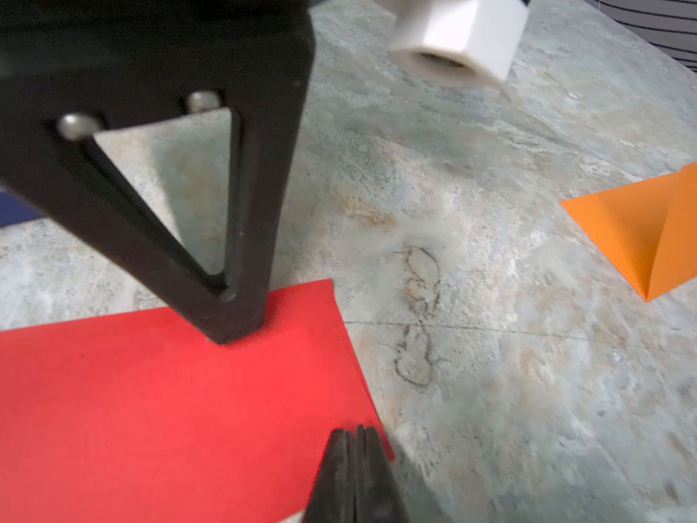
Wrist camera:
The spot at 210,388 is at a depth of 10.0 centimetres.
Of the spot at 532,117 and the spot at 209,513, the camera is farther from the spot at 532,117.
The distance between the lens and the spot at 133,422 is 9.3 centimetres.
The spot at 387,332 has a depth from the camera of 12.1 centimetres.
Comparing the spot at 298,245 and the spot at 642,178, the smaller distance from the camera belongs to the spot at 298,245.
